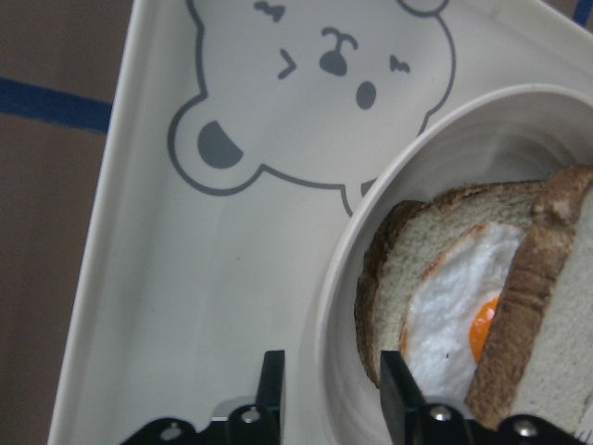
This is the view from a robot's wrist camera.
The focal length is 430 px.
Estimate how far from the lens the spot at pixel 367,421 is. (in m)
0.21 m.
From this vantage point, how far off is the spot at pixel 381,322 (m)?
0.17 m.
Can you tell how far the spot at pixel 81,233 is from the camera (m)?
0.14 m.
